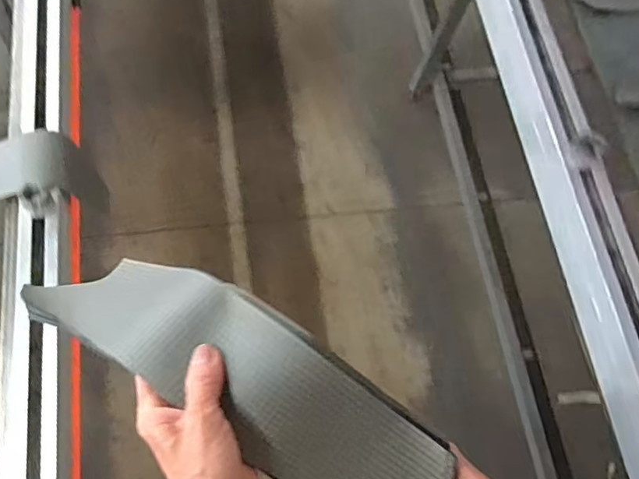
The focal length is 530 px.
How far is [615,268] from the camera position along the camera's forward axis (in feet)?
2.392

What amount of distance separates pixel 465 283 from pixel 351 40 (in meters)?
0.818

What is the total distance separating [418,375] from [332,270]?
0.354 metres

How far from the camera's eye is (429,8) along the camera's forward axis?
179.7cm

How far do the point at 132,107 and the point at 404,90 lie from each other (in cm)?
81.1

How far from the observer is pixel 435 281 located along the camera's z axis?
5.050ft

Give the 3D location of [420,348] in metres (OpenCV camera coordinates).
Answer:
(0.252, 0.289, 1.427)

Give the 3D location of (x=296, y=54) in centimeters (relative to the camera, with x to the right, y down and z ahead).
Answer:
(-8.8, -56.3, 177.4)

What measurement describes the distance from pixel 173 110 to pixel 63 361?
117.8 cm

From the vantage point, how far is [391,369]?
1419 millimetres

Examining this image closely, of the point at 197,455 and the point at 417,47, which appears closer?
the point at 197,455

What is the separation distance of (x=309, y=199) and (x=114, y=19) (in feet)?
2.660

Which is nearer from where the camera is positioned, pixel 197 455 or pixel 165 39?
pixel 197 455

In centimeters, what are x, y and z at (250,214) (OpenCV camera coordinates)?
(-20.1, -6.5, 152.1)

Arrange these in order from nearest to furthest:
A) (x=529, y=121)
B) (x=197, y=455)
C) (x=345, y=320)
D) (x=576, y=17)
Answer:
(x=197, y=455) < (x=529, y=121) < (x=576, y=17) < (x=345, y=320)

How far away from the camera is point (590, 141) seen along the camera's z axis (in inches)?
31.35

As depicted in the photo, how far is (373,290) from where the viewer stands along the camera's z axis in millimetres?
1478

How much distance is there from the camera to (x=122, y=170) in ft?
4.926

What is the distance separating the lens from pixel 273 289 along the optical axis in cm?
142.5

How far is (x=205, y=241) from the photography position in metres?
1.468

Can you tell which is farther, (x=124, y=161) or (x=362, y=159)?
(x=362, y=159)

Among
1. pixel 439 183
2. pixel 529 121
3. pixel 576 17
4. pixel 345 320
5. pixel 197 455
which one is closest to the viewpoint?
pixel 197 455

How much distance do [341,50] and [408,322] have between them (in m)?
0.856
